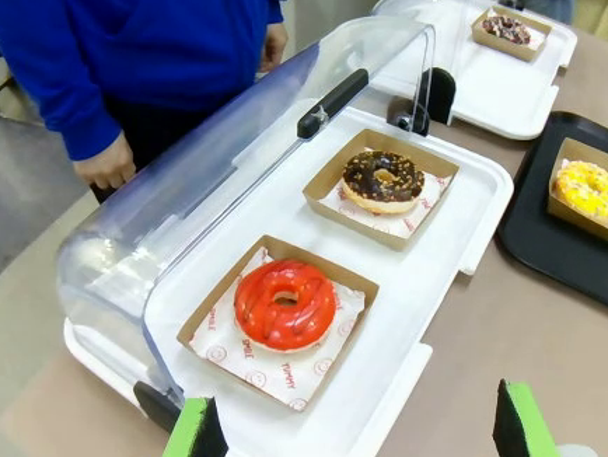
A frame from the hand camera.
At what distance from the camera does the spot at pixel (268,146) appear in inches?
Maybe 13.7 inches.
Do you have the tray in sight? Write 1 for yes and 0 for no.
1
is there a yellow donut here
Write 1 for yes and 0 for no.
1
